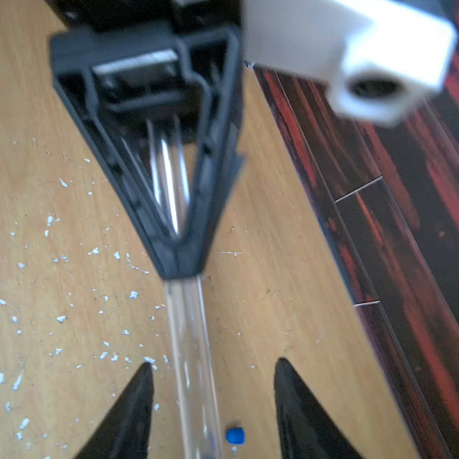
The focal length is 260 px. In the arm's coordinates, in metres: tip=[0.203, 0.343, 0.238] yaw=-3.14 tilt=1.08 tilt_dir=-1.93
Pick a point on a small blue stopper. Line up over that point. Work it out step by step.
Small blue stopper: pixel (235, 434)
Where the gripper would land: (187, 374)
Offset right in the image ≈ 0.186 m
Offset up in the image ≈ -0.056 m
Image right, in the arm's axes = (cos(yaw), sin(yaw)) = (cos(-3.14), sin(-3.14)) = (-1.000, -0.002)
Image up, in the arm's axes = (-sin(yaw), cos(yaw)) = (0.002, -1.000)
Move = offset right × image right + offset up × image up = 0.186 × (-1.000, -0.002) + (-0.056) × (0.002, -1.000) = (-0.186, 0.056) m
Target = tip + move = (0.203, 0.343) + (-0.186, 0.056) = (0.017, 0.399) m
Length of the move = √((-0.186)² + 0.056²) = 0.194 m
Lined up before the move (within 0.02 m)? 0.194 ≥ 0.02, so no
